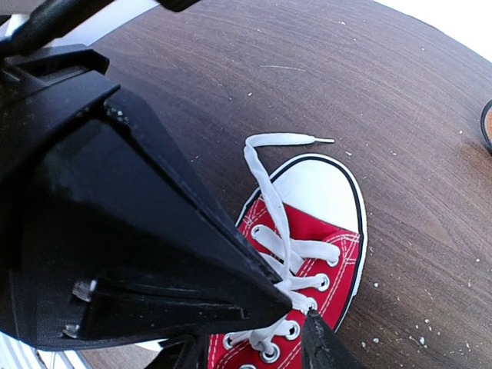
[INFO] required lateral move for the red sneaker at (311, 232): Right
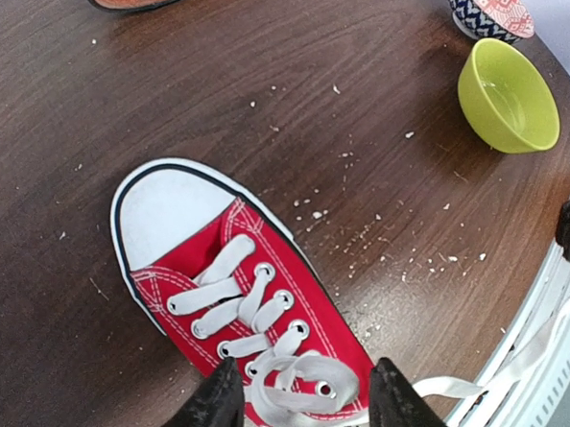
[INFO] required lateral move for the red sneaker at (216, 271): Left
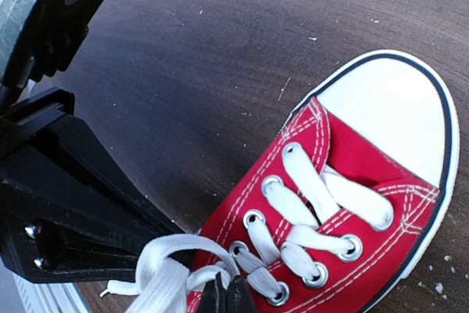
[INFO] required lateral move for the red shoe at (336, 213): Right
